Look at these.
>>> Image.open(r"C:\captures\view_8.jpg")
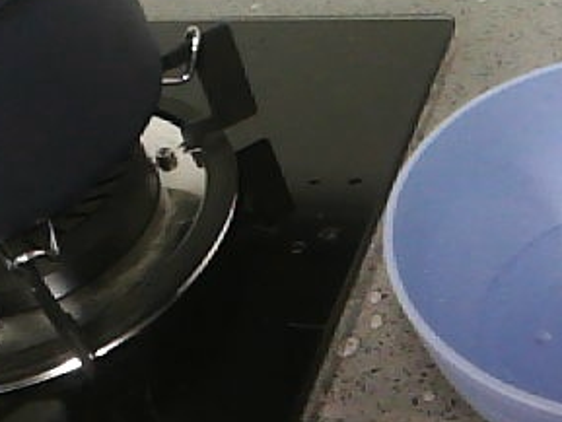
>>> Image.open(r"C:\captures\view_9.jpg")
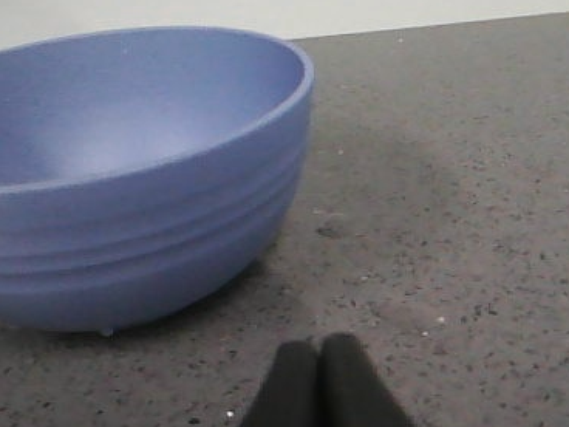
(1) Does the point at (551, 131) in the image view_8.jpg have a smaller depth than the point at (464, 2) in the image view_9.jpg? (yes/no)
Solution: Yes
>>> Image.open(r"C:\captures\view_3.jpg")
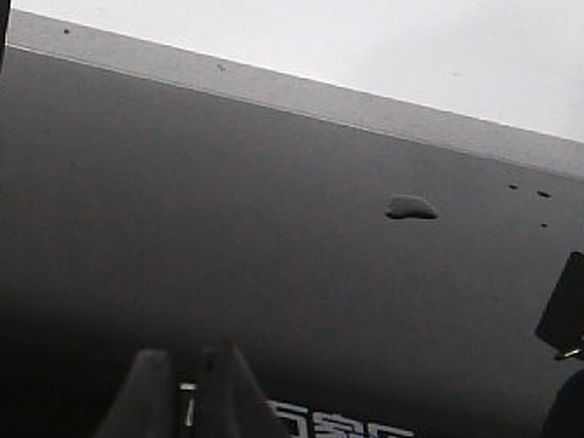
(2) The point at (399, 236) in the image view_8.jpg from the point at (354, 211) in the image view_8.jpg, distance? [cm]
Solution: 10.8 centimetres
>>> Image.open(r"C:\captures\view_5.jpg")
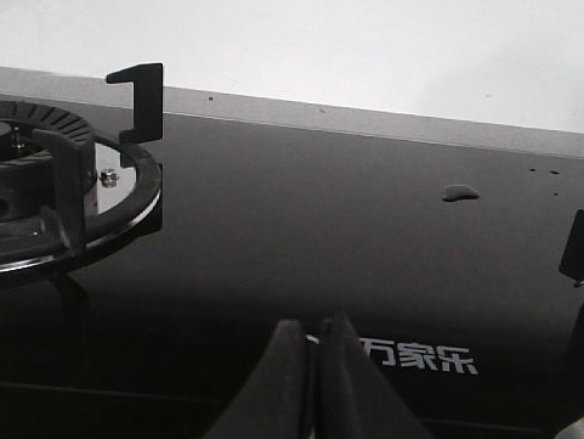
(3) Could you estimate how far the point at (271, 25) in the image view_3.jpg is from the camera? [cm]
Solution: 55.4 centimetres
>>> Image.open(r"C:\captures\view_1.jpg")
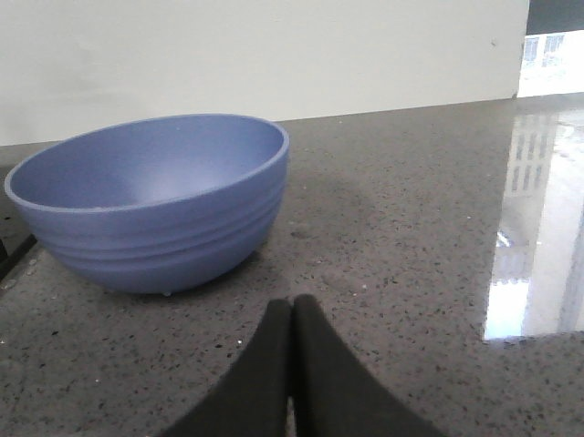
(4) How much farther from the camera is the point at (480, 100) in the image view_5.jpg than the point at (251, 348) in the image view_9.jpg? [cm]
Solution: 31.1 centimetres
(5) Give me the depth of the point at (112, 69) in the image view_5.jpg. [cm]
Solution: 55.0 centimetres
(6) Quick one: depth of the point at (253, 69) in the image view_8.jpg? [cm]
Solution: 49.7 centimetres
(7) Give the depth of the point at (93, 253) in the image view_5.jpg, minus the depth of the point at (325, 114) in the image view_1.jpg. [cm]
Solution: -27.0 centimetres
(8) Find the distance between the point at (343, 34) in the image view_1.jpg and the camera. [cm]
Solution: 51.7 centimetres
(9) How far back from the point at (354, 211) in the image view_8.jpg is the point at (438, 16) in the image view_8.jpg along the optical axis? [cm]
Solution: 9.3 centimetres
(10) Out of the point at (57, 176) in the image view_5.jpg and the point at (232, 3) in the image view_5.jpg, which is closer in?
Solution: The point at (57, 176) in the image view_5.jpg
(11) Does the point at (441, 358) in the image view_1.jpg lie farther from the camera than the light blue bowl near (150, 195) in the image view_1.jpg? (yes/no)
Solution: No
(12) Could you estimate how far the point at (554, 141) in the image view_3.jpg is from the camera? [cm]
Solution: 59.0 centimetres
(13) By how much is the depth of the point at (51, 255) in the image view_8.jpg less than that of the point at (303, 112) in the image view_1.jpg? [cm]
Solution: 21.9 centimetres
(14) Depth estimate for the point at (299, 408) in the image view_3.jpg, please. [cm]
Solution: 25.6 centimetres
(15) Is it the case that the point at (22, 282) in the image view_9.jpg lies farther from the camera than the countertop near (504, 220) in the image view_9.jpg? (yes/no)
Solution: No
